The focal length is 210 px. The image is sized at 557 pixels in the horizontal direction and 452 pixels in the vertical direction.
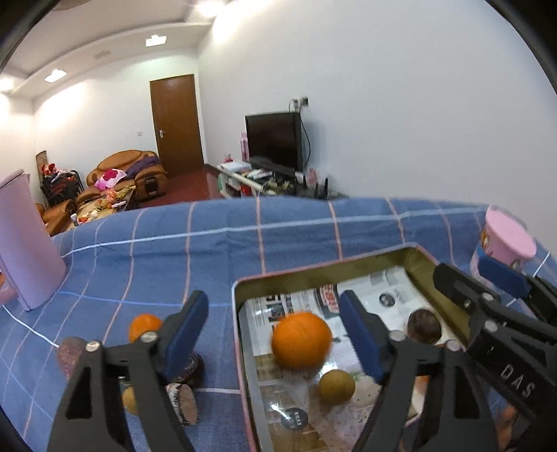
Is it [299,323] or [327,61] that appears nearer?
[299,323]

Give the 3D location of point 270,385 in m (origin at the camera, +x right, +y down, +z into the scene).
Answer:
(-0.002, 0.113, 0.134)

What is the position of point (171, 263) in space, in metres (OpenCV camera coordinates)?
(-0.124, 0.031, 0.240)

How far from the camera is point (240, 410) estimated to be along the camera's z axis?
0.117 m

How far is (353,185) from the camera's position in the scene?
48.98 inches

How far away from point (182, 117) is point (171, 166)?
0.999 meters

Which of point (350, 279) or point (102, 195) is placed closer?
point (350, 279)

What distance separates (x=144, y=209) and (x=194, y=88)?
429.2 cm

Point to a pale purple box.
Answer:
[24,240]

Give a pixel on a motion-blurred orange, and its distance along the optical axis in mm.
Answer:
(301, 339), 135 mm

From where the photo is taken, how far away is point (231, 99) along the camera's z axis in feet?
7.447

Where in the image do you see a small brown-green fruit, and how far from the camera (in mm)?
(336, 387), 114 mm

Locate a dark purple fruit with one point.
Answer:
(71, 351)

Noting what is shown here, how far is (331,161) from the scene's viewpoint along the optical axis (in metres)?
1.338

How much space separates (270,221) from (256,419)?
0.205 meters

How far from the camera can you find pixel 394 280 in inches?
8.38

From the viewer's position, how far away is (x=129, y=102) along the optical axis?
262.8cm

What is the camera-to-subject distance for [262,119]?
1.571m

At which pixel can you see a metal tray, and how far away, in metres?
[348, 266], 0.199 metres

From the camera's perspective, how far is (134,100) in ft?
8.734

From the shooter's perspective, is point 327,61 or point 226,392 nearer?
point 226,392

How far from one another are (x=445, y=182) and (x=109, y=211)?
2252 mm
